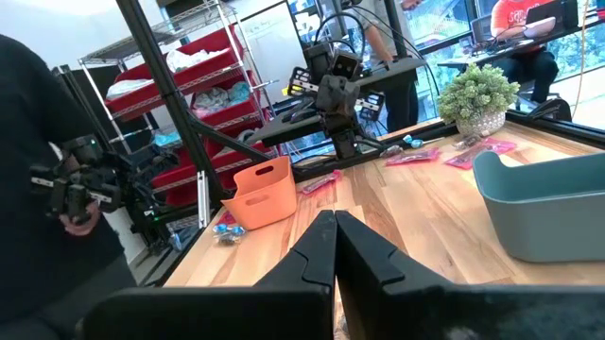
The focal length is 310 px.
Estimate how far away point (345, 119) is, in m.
0.729
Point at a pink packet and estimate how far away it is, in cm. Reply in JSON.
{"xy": [427, 155], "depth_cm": 64.3}
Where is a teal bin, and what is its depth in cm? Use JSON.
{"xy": [532, 220], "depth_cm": 27.0}
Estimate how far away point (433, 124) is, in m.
0.780
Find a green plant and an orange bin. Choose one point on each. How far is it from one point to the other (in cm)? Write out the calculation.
Green plant: at (479, 93), depth: about 59.1 cm
Orange bin: at (261, 204), depth: about 57.8 cm
Offset in the image plane: about 47.0 cm
Depth offset = 59.1 - 57.8 = 1.3 cm
Total distance = sqrt(offset in the image plane^2 + depth offset^2) = sqrt(47.0^2 + 1.3^2) = 47.0 cm
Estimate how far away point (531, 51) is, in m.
2.247
